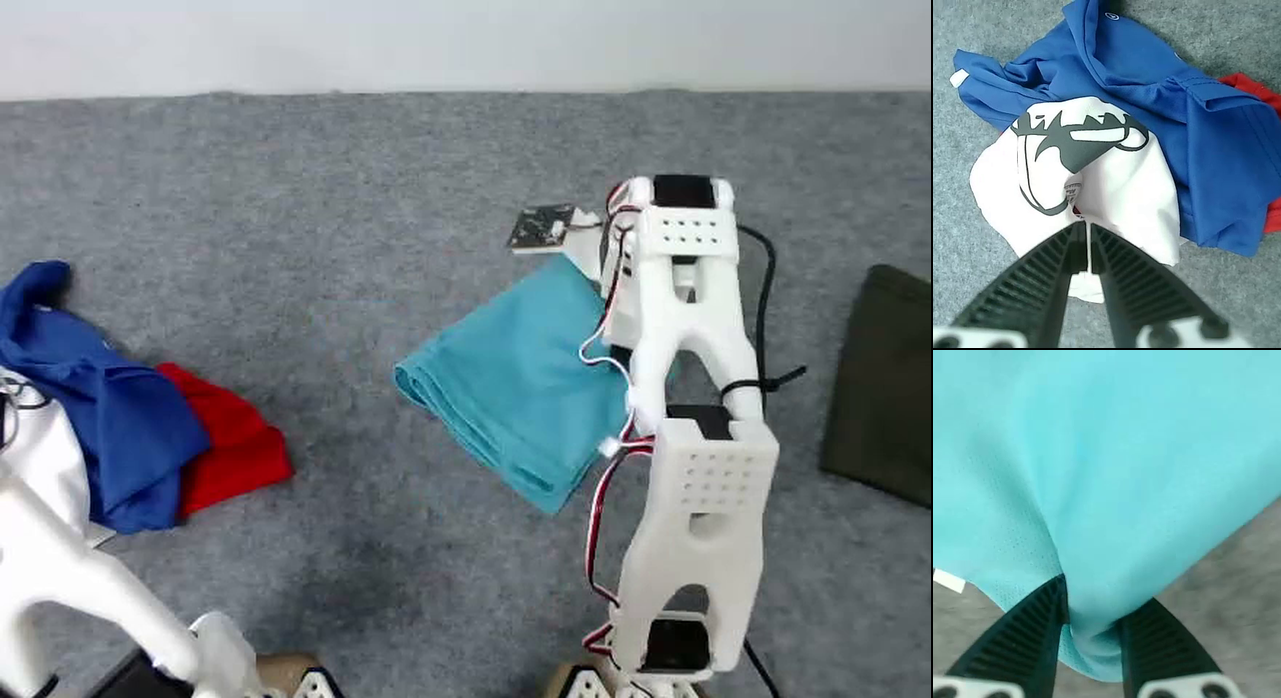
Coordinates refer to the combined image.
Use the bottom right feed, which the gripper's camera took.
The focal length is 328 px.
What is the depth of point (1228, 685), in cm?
7.3
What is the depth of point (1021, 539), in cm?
14.4
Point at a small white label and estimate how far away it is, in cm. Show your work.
Pixel: (949, 581)
Edges: (933, 573), (964, 587)
Span in the image = √((964 − 933)² + (587 − 573)²) = 34 px
Actual span ≈ 1.8 cm
Depth = focal length × actual span ÷ span in the image = 328 × 1.8 ÷ 34 = 17.4 cm
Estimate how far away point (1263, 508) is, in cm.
13.4
